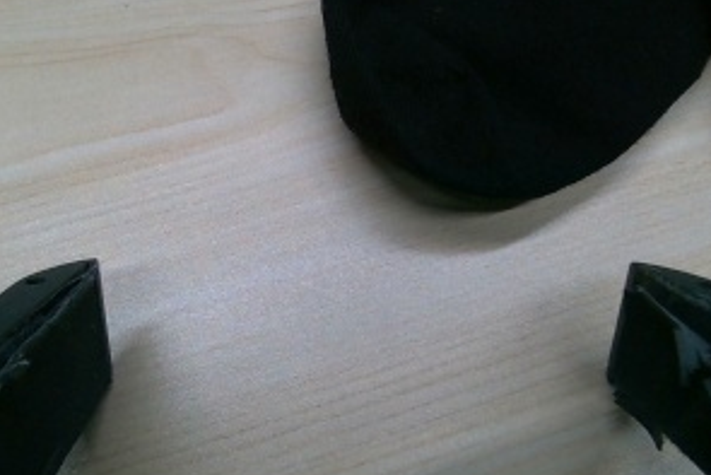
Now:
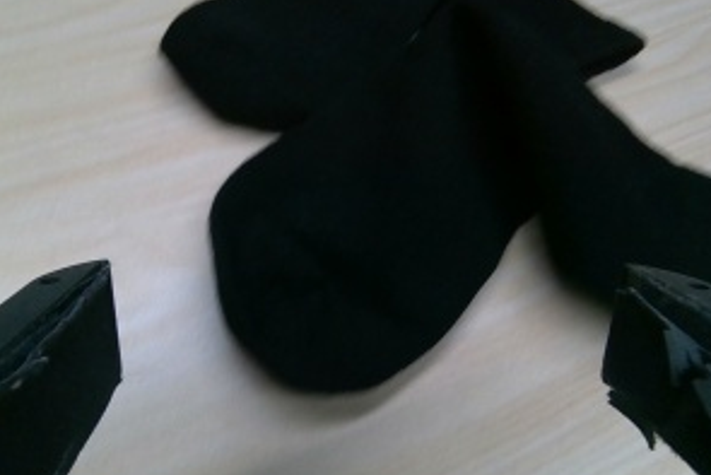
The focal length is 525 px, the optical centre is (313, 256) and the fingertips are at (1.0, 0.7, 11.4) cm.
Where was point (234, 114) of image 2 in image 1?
out of view
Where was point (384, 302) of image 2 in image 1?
[546, 107]
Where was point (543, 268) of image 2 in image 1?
out of view
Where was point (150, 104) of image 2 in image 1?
out of view
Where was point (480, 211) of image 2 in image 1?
[670, 21]
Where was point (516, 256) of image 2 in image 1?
out of view
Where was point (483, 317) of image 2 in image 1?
[676, 140]
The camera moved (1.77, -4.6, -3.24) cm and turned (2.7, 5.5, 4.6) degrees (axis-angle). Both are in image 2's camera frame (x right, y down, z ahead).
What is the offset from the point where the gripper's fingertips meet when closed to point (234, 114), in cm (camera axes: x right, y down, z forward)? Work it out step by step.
Same point in image 1: out of view, so can't triangulate
Depth: about 18.6 cm
Right of the camera = (x - centre x) * depth / focal length = (234 - 313) * 18.6 / 525 = -2.8 cm
Down from the camera = (y - centre y) * depth / focal length = (114 - 256) * 18.6 / 525 = -5.0 cm
Offset = (right, down, depth) - fingertips = (-2.8, -5.0, 18.6) - (1.0, 0.7, 11.4) = (-3.8, -5.7, 7.2) cm
Between the fingers? no
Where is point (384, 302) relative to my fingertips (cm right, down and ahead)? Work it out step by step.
Same point in image 1: (546, 107)
Lens distortion: small
Corrected for the turn = (546, 107) rotated by (-2.7, -5.5, -4.6) degrees = (475, 123)
Parallax in y = 123 - 302 = -179 px
Pixels from centre = 123 - 256 = -133 px
Depth = (focal length * move down - pixels from centre * move ahead) / parallax = (525 * (-4.6) - (-133) * (-3.24)) / (-179) = (-2415 - 430.92) / (-179) = -2845.92 / (-179) = 15.9 cm
Right of the camera = (x - centre x) * depth / focal length = (384 - 313) * 15.9 / 525 = 2.2 cm
Down from the camera = (y - centre y) * depth / focal length = (302 - 256) * 15.9 / 525 = 1.4 cm
Offset = (right, down, depth) - fingertips = (2.2, 1.4, 15.9) - (1.0, 0.7, 11.4) = (1.2, 0.7, 4.5) cm
Between the fingers? no
